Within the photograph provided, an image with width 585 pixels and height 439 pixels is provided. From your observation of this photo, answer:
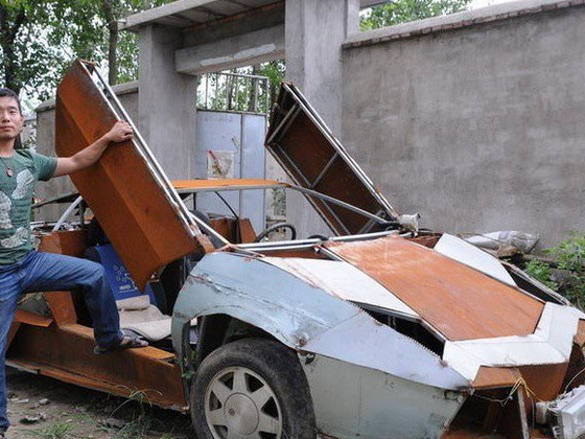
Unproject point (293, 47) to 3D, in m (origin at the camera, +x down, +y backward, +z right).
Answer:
(-2.07, -8.54, 0.00)

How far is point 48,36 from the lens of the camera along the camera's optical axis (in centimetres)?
1772

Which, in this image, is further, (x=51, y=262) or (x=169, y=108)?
(x=169, y=108)

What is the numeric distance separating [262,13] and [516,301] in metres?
6.82

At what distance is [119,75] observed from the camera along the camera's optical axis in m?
21.5

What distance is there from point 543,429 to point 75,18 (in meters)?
16.6

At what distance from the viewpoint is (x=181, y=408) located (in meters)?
3.57

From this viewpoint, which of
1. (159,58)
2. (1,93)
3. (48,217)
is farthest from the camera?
(48,217)

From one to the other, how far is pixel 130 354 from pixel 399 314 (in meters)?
1.56

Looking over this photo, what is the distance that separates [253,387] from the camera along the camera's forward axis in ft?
10.6

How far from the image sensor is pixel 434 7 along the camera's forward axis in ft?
76.4

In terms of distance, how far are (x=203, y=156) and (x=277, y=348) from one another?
27.4 ft

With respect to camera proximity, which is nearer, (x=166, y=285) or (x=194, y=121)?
(x=166, y=285)

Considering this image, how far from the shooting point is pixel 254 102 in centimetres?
1193

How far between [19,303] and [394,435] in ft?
9.05

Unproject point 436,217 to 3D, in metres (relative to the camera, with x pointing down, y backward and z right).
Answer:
(-0.02, -7.93, 1.56)

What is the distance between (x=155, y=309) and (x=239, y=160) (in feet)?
23.1

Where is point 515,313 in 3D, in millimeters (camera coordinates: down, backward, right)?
(457, -3592, 1089)

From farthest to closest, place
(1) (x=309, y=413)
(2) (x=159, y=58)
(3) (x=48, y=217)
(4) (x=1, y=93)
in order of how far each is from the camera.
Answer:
(3) (x=48, y=217), (2) (x=159, y=58), (4) (x=1, y=93), (1) (x=309, y=413)

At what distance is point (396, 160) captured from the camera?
8.26m

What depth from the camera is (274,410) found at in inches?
124

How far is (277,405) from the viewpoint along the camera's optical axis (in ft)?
10.1

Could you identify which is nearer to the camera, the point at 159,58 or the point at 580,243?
the point at 580,243
